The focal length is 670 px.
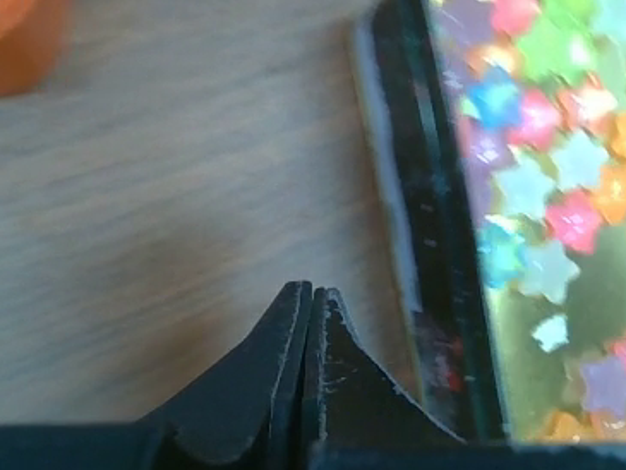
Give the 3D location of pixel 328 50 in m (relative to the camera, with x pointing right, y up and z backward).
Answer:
(0.005, 0.059, -0.210)

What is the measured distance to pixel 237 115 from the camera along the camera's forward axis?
204mm

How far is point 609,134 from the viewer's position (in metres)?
0.225

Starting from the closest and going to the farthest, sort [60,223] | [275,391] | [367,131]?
1. [275,391]
2. [60,223]
3. [367,131]

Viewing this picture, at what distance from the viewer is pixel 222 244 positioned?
204mm

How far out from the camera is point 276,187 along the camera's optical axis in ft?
0.681

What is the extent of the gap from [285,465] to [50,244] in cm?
16.9

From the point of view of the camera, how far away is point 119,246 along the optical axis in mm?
197

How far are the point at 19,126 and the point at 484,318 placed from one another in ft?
0.451

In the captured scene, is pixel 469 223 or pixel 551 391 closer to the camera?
pixel 469 223

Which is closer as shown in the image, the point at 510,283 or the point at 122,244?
the point at 122,244

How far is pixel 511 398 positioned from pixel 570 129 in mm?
93

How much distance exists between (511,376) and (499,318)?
0.021 metres

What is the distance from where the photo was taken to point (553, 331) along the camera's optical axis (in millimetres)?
224

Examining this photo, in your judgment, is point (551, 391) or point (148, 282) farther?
point (551, 391)

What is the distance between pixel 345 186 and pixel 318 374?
4.86 inches

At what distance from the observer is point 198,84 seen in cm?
20.1

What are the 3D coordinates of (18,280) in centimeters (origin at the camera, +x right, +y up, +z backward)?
(-8.2, -1.2, -19.1)

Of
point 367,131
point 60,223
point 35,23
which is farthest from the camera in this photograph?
point 367,131

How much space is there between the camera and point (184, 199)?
20.1cm

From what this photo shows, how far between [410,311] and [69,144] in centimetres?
11.4

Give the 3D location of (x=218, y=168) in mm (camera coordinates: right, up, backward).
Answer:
(-28, 20, -203)

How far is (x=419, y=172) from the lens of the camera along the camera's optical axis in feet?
0.602
